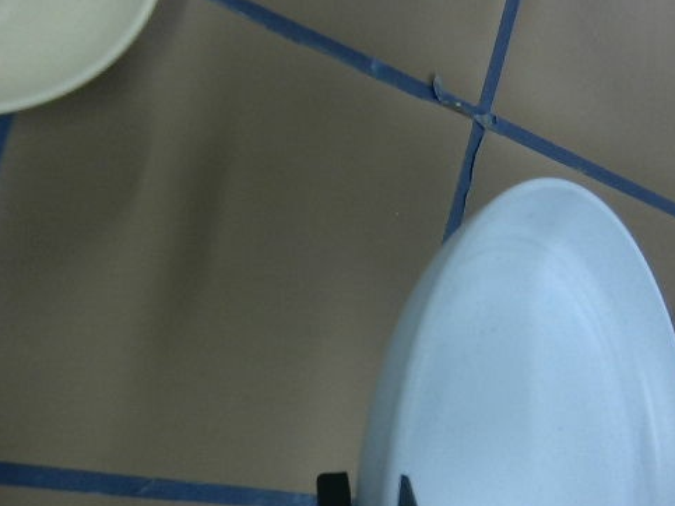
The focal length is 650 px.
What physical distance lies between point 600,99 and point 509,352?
0.291 meters

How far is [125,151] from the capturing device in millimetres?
296

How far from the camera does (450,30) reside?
38.3 centimetres

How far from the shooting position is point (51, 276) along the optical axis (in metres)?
0.282

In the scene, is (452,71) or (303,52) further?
(452,71)

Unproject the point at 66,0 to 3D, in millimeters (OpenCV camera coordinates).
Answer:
(-110, -103, 264)

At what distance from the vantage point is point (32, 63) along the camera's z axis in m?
0.249

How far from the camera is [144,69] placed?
300 millimetres

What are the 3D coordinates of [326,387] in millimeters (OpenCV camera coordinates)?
(-6, 73, 349)

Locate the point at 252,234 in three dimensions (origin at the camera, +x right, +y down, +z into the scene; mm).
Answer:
(-43, -9, 327)

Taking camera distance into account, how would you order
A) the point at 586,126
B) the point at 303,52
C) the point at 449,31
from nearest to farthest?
the point at 303,52
the point at 449,31
the point at 586,126

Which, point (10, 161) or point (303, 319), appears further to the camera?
point (303, 319)

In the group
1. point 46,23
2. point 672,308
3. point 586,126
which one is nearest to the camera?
point 46,23

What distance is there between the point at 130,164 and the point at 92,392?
4.18 inches

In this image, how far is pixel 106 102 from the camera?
292 mm

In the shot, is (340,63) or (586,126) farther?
(586,126)

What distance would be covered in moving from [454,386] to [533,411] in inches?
1.54

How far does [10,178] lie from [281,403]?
0.168 m

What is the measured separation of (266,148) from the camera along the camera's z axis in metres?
0.330

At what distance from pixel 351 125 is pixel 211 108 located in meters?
0.078

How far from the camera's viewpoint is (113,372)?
29.5 centimetres

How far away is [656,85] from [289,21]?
282 millimetres

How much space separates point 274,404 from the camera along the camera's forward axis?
1.096ft
